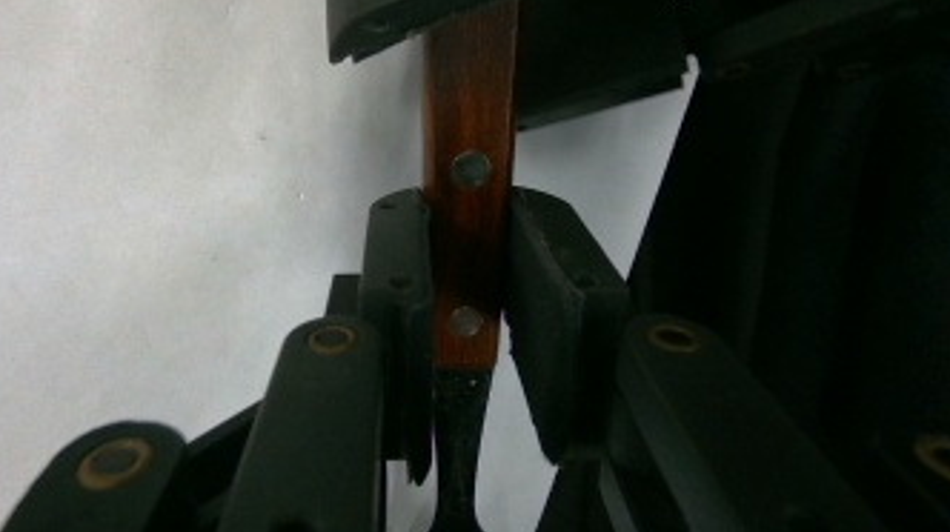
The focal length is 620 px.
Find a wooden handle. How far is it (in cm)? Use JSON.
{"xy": [470, 41], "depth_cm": 8.0}
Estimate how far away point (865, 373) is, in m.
0.194
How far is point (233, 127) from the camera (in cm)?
12.3
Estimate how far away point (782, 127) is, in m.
0.203
